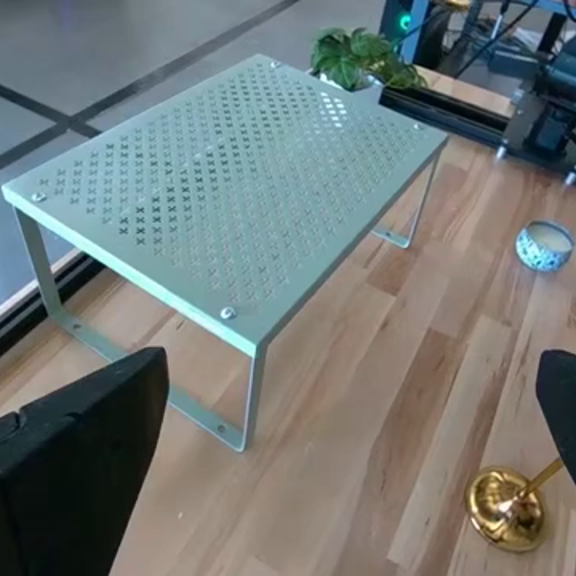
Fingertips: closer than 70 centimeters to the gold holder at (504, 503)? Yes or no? Yes.
